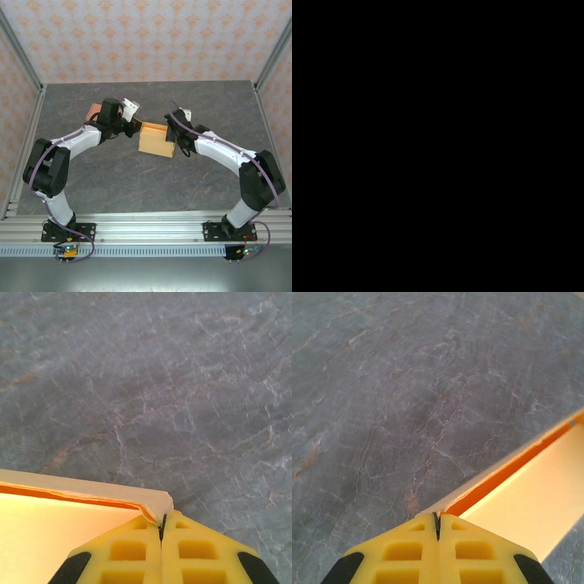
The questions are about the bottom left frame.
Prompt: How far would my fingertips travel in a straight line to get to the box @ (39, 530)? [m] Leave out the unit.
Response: 0.06

